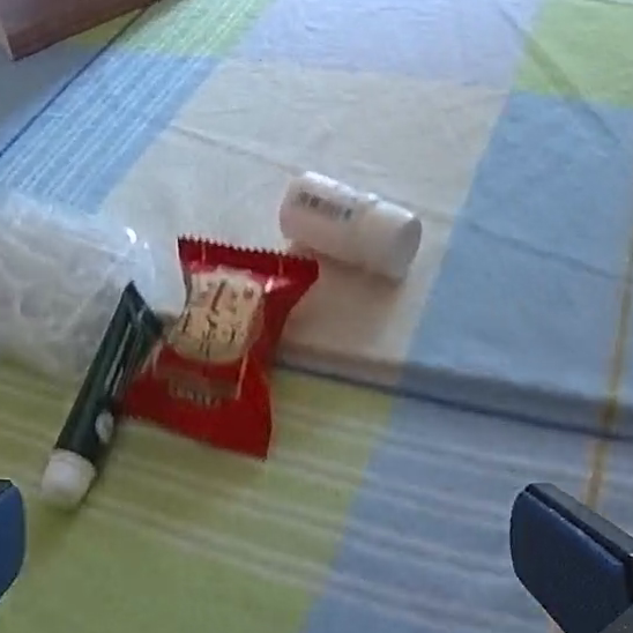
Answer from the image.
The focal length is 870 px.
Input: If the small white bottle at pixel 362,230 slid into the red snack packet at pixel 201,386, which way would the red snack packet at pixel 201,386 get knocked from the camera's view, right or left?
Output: left
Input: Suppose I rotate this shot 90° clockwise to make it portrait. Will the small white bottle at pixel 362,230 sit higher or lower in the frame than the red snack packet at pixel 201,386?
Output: lower
